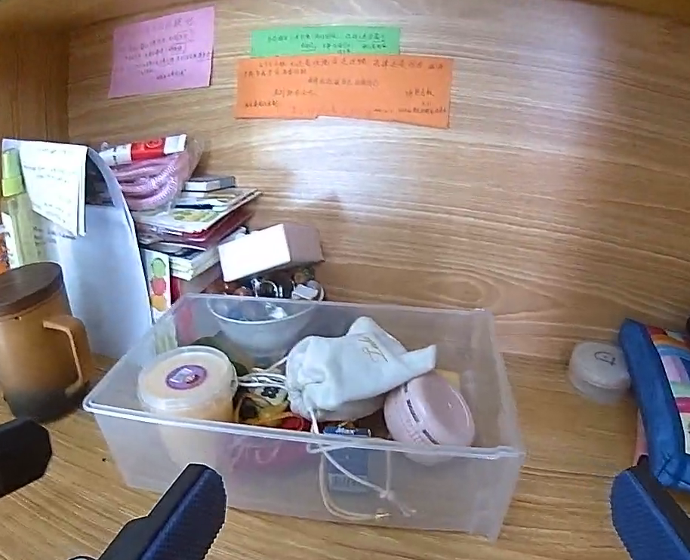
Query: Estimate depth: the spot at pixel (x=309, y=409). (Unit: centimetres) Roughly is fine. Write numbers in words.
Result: twenty-eight centimetres
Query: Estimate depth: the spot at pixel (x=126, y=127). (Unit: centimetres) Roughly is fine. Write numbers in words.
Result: forty-eight centimetres
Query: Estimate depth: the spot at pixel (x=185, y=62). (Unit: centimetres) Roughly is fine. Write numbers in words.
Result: forty-three centimetres
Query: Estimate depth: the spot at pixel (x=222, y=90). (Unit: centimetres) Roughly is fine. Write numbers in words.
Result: forty-four centimetres
